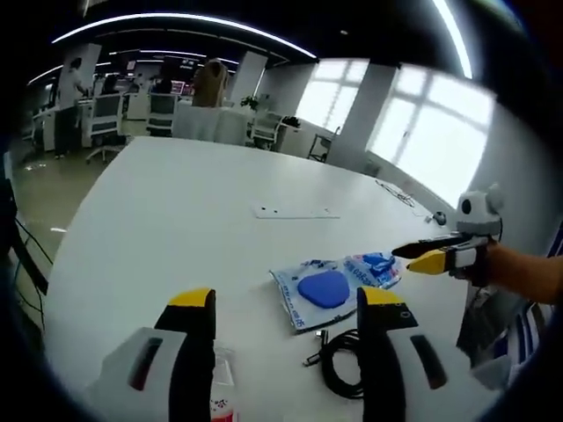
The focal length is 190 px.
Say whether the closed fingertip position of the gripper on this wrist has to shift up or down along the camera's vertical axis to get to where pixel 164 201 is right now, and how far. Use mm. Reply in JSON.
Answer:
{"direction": "up", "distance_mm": 68}

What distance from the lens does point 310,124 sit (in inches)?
148.41

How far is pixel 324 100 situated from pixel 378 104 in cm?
144.5

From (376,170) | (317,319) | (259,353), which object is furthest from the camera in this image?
(376,170)

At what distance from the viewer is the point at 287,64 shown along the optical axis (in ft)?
14.657

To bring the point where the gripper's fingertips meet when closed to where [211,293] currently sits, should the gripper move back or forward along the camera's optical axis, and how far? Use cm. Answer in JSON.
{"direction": "back", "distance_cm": 2.3}

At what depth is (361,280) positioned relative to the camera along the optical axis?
33.9 centimetres

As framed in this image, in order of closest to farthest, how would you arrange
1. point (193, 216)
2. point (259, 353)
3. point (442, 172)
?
1. point (259, 353)
2. point (193, 216)
3. point (442, 172)

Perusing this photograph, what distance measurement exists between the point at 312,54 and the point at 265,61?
6.529 ft

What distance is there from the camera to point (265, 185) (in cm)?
60.9

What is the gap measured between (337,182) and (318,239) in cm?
58.1

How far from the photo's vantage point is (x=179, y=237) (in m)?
0.295

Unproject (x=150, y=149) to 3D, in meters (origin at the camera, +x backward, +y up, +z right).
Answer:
(-0.545, 0.229, -0.522)

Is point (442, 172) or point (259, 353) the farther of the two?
point (442, 172)

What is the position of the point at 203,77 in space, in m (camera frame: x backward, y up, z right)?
(-1.779, 1.712, -1.078)

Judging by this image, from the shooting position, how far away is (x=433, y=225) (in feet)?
3.589

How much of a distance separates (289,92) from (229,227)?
520.1 centimetres

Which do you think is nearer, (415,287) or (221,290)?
(221,290)

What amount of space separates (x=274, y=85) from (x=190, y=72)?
3.525 m

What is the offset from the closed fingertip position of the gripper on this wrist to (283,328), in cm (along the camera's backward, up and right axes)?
(-10.1, -11.9, -0.1)

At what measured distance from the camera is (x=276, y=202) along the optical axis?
532mm

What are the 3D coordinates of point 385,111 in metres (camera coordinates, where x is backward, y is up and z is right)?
(-2.379, 1.591, 1.607)

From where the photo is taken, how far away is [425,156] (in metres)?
1.933

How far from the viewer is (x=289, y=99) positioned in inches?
173.85

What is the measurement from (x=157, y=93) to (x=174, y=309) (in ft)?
9.015

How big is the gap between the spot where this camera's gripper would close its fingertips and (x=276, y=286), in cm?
18.3

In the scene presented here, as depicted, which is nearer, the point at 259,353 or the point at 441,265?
the point at 441,265
